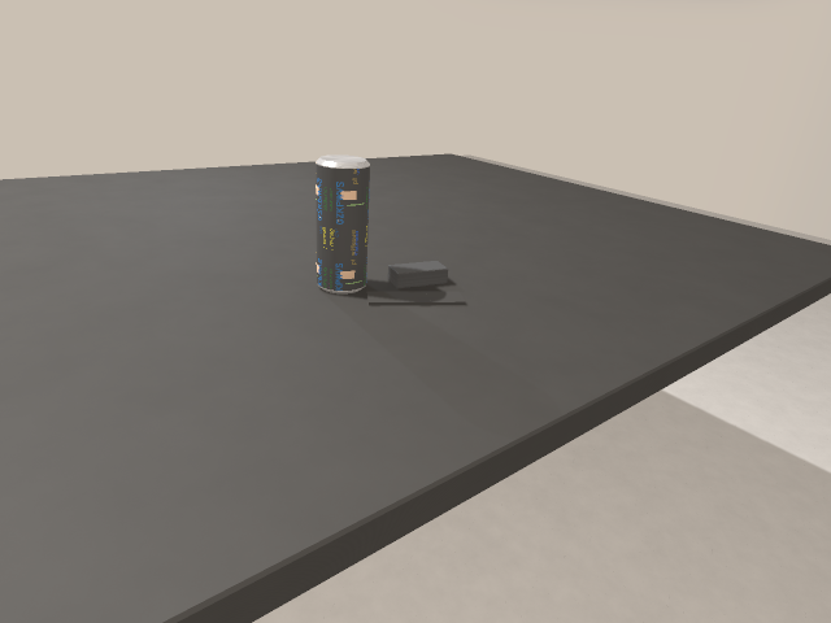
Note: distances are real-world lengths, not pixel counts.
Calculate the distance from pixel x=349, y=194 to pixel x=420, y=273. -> roughly 121 mm
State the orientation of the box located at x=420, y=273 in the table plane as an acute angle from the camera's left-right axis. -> roughly 25 deg
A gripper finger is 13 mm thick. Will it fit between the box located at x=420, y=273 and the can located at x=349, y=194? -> yes
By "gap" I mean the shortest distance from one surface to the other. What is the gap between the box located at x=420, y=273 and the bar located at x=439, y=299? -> roughly 14 mm
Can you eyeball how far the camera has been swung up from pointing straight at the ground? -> roughly 66 deg
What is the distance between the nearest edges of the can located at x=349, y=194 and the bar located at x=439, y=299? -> roughly 8 mm
